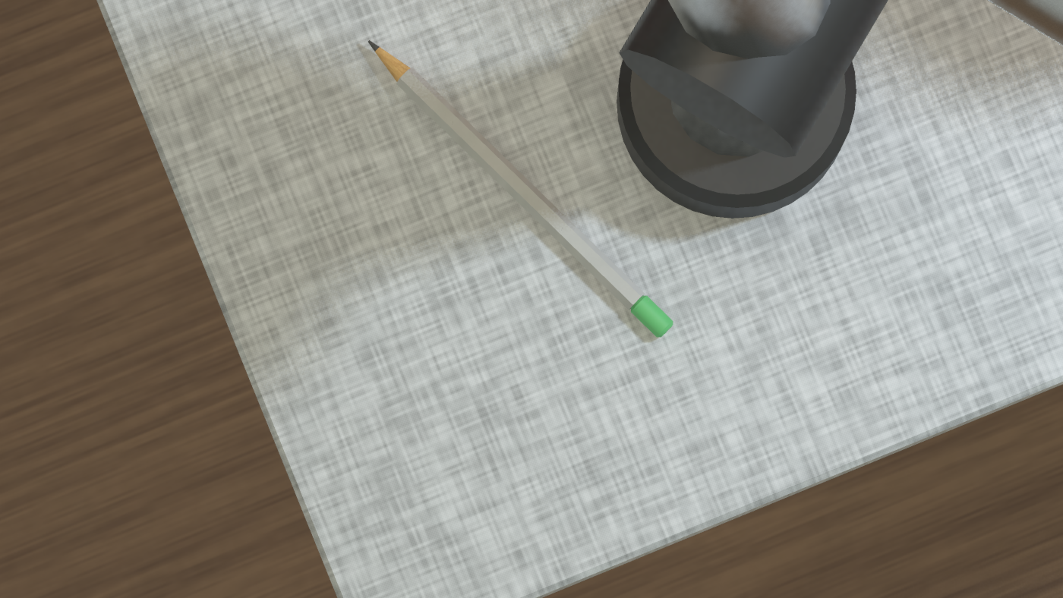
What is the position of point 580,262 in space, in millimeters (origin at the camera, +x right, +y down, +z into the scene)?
(17, -13, 1338)

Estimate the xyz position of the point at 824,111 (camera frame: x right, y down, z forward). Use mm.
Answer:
(100, -64, 1314)

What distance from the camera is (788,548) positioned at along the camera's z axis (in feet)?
6.75

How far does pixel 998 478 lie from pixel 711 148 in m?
0.79

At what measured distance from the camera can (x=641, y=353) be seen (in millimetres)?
1339

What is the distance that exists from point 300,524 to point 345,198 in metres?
0.73

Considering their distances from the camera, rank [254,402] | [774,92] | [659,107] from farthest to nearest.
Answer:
1. [254,402]
2. [659,107]
3. [774,92]

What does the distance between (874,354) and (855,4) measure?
0.21 m

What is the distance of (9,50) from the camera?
2087 millimetres

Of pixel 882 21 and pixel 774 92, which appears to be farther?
pixel 882 21

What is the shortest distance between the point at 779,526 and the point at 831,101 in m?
0.77

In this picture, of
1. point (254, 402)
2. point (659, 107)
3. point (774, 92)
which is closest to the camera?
point (774, 92)

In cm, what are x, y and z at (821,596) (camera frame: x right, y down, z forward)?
(15.5, 15.9, 205.4)

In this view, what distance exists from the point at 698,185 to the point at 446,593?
166 millimetres

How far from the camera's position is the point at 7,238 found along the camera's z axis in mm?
2075

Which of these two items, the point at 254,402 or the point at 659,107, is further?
the point at 254,402

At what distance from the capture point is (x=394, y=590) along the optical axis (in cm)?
133.0

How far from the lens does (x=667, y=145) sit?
131.2 cm

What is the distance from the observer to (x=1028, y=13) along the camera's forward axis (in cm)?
92.3

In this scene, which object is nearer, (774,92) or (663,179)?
(774,92)

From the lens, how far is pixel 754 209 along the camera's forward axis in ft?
4.33

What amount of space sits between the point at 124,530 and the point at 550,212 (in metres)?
0.77

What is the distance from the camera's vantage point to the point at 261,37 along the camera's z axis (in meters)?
1.35
